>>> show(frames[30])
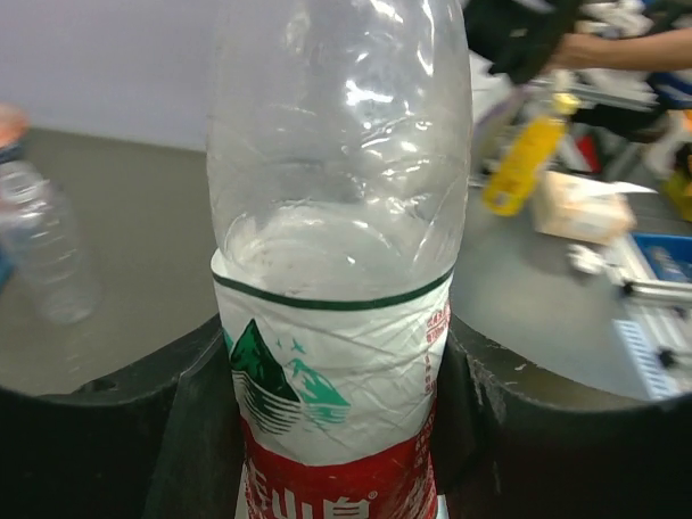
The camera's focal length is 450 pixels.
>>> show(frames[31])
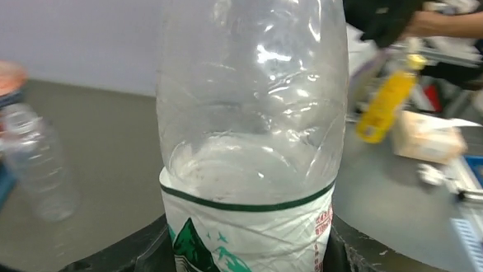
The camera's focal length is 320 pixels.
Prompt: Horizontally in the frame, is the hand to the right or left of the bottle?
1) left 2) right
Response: 2) right

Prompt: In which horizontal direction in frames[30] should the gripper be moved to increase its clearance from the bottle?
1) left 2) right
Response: 2) right

